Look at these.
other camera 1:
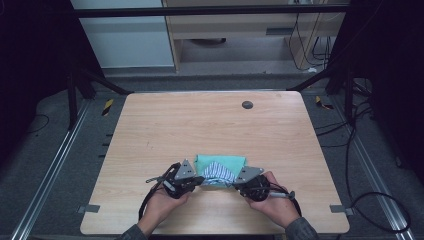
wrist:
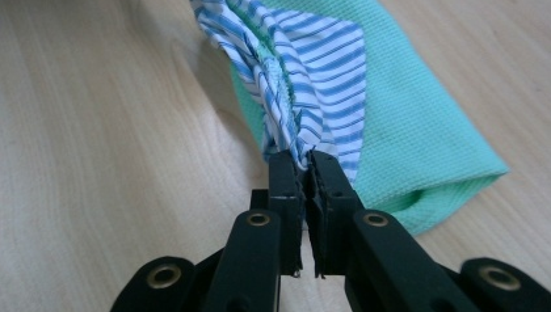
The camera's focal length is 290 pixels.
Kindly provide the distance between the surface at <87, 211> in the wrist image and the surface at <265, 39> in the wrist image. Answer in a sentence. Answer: My estimate is 11.1 cm.
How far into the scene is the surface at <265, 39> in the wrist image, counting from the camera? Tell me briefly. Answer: About 12.4 cm from the camera.
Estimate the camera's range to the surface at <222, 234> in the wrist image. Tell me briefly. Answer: Somewhere near 13.4 cm.
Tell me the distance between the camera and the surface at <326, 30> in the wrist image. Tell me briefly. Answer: 16.7 cm, roughly.
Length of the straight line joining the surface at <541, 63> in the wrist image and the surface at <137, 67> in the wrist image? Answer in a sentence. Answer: I'd say 29.1 cm.
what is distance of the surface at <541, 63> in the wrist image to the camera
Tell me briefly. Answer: 21.9 cm from the camera.
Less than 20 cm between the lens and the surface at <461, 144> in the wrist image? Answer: yep
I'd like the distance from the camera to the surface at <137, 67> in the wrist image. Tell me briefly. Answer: Looks like 16.3 cm.
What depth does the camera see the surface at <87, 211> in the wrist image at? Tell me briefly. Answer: About 12.9 cm.
